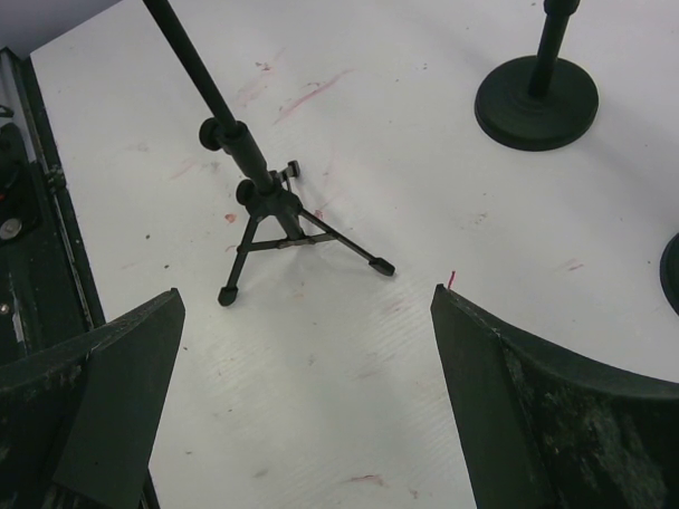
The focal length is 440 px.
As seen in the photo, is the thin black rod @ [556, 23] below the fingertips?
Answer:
No.
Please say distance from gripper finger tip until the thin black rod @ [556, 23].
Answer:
33.0 centimeters.
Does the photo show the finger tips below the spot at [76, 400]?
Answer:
No.
